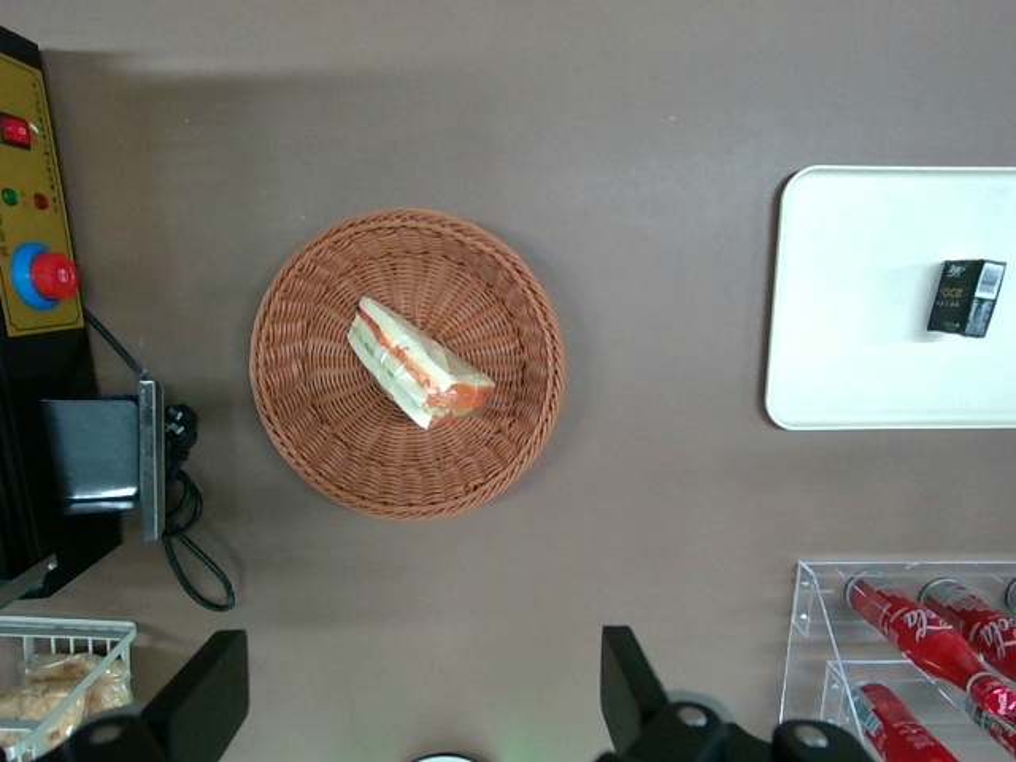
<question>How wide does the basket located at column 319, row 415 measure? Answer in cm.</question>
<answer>29.0 cm</answer>
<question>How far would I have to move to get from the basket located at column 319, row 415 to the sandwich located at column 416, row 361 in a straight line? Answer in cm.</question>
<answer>15.6 cm</answer>
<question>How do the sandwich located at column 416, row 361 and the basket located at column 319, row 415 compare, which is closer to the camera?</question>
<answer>the sandwich</answer>
